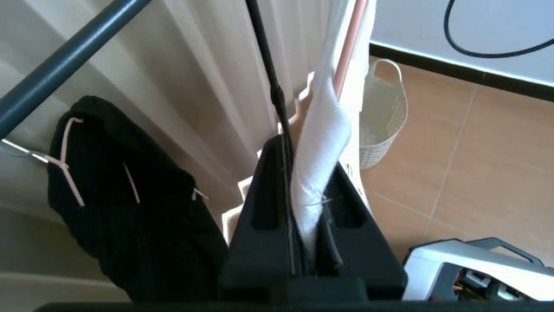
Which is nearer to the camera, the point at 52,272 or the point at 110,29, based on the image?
the point at 110,29

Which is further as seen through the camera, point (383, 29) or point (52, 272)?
point (383, 29)

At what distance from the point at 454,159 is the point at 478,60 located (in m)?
0.507

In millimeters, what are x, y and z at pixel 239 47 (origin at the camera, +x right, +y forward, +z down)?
(-118, 912, -356)

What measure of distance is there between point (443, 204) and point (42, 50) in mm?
1457

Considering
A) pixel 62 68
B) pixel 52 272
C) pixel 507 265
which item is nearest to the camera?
pixel 62 68

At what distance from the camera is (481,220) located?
1192 millimetres

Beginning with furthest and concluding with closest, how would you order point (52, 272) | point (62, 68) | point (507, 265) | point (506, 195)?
1. point (506, 195)
2. point (507, 265)
3. point (52, 272)
4. point (62, 68)

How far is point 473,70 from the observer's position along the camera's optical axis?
4.654 feet

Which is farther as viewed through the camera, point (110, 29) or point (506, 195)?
point (506, 195)

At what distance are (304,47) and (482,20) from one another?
0.770m

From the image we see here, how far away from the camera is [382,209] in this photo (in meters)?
1.305

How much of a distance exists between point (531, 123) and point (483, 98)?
0.234 meters

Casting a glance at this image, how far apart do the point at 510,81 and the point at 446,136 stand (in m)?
0.399

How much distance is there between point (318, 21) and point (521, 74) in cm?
101.0

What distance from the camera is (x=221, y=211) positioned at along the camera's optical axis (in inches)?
50.53

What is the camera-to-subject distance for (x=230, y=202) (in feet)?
4.365

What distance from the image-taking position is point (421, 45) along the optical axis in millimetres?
1438

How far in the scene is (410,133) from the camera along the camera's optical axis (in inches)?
57.26

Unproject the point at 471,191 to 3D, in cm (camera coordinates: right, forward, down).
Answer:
(88.9, 126.1, 15.8)

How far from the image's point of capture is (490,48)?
4.212ft

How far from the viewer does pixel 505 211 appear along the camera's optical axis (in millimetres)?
1185

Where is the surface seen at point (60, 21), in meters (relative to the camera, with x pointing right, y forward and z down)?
(-0.357, 0.457, -0.223)
